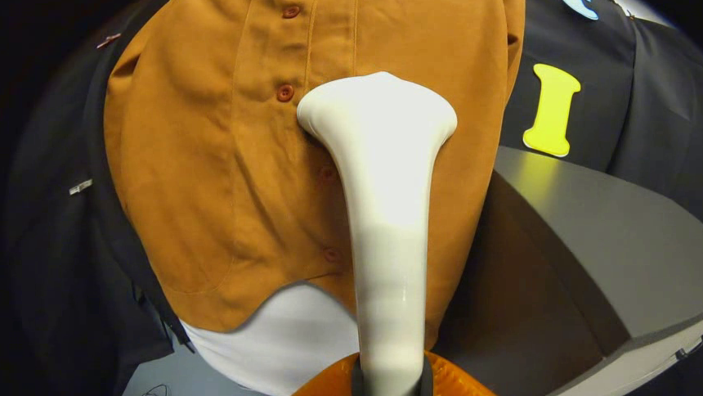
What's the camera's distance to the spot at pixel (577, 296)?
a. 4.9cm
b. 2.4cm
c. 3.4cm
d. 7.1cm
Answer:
d
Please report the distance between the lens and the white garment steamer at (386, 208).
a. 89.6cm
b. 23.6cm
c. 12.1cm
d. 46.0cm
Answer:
c
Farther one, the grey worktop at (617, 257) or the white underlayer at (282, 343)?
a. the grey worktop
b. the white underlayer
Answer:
b
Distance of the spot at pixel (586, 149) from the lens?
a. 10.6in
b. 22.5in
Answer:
b
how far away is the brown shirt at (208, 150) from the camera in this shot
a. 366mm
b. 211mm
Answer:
b
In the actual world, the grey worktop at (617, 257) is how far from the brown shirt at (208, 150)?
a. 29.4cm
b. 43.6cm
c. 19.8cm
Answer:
a
